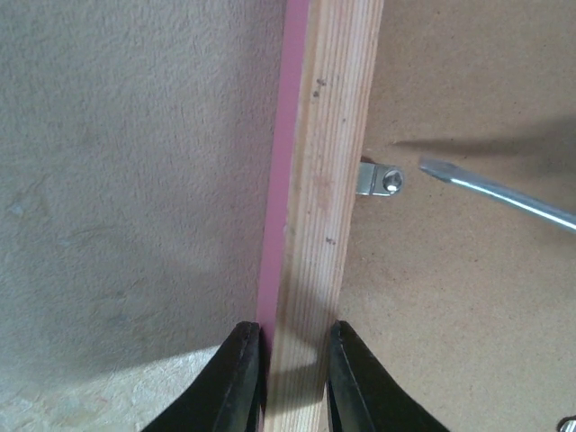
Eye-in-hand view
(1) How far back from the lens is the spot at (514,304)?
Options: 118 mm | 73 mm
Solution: 118 mm
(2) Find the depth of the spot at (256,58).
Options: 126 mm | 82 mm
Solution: 82 mm
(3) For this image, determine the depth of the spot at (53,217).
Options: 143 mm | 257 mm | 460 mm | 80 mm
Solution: 80 mm
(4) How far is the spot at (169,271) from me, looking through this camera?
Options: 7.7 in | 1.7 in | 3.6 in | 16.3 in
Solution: 3.6 in
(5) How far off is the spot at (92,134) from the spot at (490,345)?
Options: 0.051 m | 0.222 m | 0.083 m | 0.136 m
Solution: 0.136 m
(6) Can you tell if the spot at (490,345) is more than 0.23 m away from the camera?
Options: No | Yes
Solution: No
